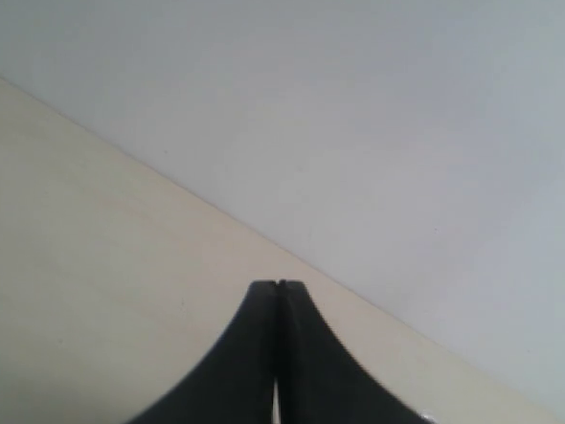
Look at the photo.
A string stretched from pixel [10, 121] to pixel [66, 6] would measure 15.4 cm.
Pixel [37, 254] is at a depth of 40.9 cm.
Between pixel [280, 16] and pixel [477, 373], the one more in the foreground is pixel [280, 16].
The camera sees pixel [317, 407] at a depth of 6.7 cm.
Measured in 3D, the distance from pixel [363, 109] to pixel [317, 407] is 59.9 cm.
